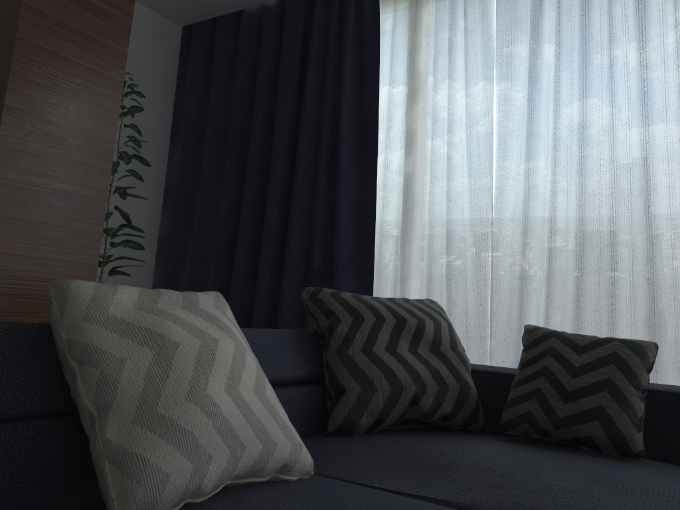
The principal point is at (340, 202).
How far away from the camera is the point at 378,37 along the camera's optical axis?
325cm

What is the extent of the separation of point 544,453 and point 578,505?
401 mm

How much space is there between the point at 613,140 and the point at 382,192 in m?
1.14

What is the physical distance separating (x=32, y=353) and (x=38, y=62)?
1.41m

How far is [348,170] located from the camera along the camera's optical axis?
318cm

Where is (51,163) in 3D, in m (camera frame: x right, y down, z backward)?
(-1.05, -0.14, -2.14)

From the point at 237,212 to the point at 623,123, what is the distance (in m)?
2.16

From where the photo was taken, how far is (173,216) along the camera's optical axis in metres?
3.79

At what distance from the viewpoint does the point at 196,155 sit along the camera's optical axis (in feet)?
12.6

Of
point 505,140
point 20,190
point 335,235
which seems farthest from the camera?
point 335,235

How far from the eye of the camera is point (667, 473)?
143 cm

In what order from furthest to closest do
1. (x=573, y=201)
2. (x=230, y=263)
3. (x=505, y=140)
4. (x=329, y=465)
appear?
(x=230, y=263) > (x=505, y=140) > (x=573, y=201) > (x=329, y=465)

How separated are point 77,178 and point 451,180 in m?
1.68

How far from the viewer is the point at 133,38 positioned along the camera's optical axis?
3762 mm

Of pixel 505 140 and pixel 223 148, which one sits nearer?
pixel 505 140

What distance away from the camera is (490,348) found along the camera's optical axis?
2667mm

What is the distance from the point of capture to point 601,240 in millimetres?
2532

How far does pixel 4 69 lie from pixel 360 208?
5.71ft

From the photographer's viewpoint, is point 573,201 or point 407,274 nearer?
point 573,201

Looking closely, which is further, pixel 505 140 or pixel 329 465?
pixel 505 140

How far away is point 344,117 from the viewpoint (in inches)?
127

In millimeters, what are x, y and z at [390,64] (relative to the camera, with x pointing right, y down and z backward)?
(278, -767, -3247)

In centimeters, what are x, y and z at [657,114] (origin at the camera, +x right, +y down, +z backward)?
(135, -37, -249)
